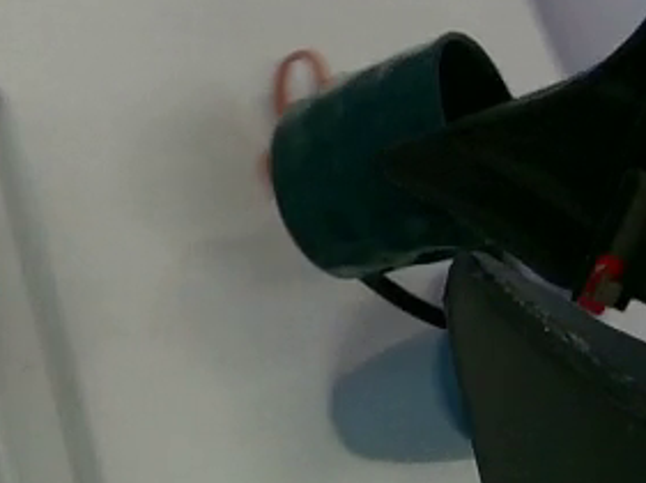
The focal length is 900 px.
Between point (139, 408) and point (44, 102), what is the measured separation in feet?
0.611

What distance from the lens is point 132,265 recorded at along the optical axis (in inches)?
20.53

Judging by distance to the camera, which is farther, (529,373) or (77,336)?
(77,336)

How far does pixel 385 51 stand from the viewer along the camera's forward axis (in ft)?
2.417

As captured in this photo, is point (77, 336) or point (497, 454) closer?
point (497, 454)

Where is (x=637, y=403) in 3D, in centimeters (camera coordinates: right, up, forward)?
(3.0, -1.5, 9.1)

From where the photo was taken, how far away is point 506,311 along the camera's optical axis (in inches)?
4.92

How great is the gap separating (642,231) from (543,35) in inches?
26.28

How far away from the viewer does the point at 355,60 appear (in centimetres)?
70.8

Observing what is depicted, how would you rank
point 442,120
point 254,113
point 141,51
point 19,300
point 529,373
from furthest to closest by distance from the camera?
1. point 254,113
2. point 141,51
3. point 19,300
4. point 442,120
5. point 529,373

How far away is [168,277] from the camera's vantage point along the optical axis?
1.756 ft

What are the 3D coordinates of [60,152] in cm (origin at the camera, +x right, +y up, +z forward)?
(-15.4, 5.2, 51.4)

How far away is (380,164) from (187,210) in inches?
9.57

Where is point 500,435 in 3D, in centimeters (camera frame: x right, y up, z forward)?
(2.4, -2.6, 12.9)

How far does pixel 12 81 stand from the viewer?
1.669ft

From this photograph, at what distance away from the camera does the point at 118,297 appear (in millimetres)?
509

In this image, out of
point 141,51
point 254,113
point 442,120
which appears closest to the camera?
point 442,120

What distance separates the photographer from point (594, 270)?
288 millimetres

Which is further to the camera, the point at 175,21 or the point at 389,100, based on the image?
the point at 175,21

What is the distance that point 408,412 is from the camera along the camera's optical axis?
0.515m

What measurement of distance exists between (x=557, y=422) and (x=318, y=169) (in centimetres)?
26.8

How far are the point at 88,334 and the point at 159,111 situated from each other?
0.158 metres

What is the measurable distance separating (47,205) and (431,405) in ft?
0.779
